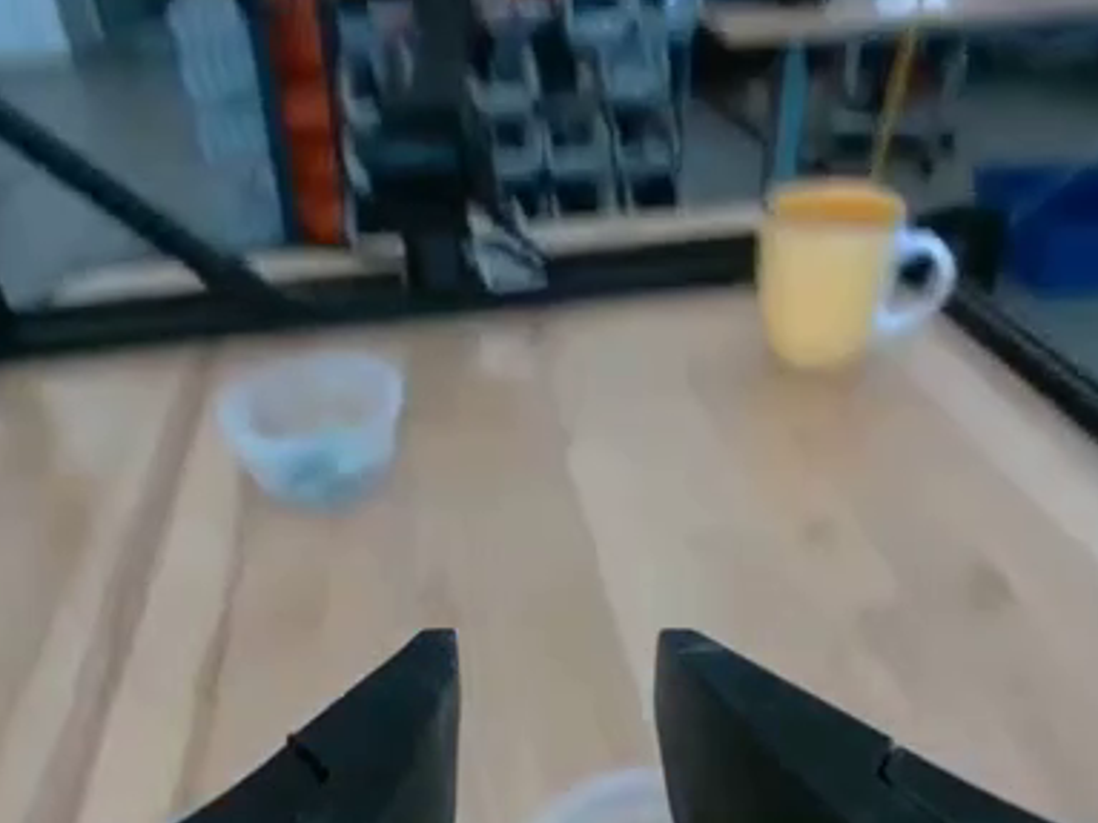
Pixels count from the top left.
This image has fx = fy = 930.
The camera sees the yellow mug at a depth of 54.7 centimetres.
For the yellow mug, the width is 11.8 centimetres.
